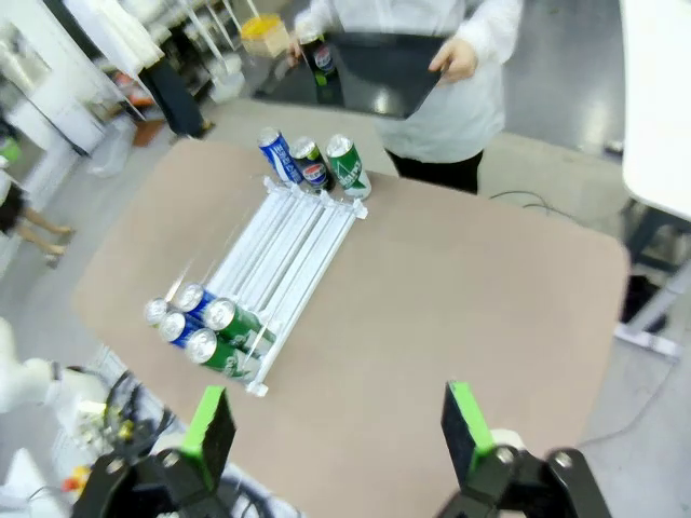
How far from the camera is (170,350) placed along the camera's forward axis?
72.1 centimetres

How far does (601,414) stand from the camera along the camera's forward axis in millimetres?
1173

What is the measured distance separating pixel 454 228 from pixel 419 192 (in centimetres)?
10.2

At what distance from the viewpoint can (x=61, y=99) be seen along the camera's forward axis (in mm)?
3068

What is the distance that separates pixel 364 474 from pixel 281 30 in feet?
10.183

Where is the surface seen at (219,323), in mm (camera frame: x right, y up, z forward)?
(-178, -77, 533)

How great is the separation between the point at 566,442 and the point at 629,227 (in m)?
1.344

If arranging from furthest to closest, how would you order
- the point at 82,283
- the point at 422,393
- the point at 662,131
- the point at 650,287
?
the point at 650,287, the point at 82,283, the point at 662,131, the point at 422,393

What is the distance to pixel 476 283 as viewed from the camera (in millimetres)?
592

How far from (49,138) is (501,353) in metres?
4.526

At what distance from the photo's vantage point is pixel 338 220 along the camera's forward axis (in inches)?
28.35

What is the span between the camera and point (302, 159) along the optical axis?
689 millimetres

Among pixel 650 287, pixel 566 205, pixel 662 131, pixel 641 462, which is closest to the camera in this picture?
pixel 662 131

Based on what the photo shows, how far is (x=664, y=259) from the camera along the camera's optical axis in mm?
1286

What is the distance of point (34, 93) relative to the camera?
9.106ft

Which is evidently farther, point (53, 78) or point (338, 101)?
point (53, 78)

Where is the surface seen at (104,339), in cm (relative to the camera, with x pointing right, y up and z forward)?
(-57.2, -16.7, 80.0)

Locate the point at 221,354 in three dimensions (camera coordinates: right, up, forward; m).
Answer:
(-0.178, -0.123, 0.535)

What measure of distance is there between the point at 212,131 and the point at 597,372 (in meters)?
2.801

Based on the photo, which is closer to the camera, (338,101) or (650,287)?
(338,101)

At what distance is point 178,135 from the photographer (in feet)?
8.482

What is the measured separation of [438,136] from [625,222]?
1.135 m

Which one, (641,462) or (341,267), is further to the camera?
(641,462)
